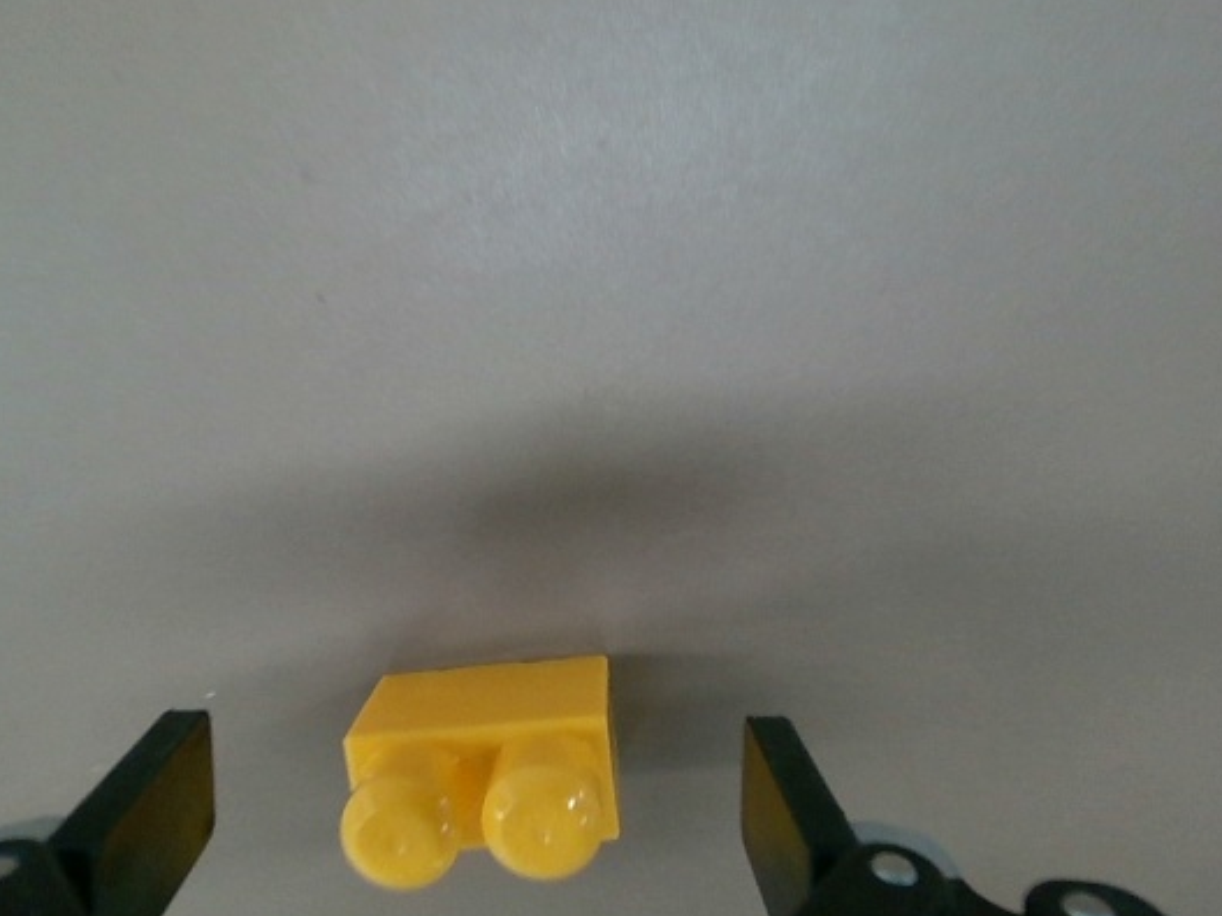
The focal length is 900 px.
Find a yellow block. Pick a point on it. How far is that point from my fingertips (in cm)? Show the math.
Where the fingertips would meet: at (481, 734), depth ≈ 16.4 cm
Yellow block: at (467, 757), depth ≈ 20.7 cm
Forward = object depth − fingertip depth = 20.7 − 16.4 = 4.3 cm
Right of the fingertips ≈ -0.6 cm
Down from the fingertips ≈ 2.2 cm
Total distance = √(forward² + right² + down²) = √(4.3² + (-0.6)² + 2.2²) = 4.9 cm
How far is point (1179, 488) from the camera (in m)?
0.225
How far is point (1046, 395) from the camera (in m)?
0.225
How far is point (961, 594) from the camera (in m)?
0.231
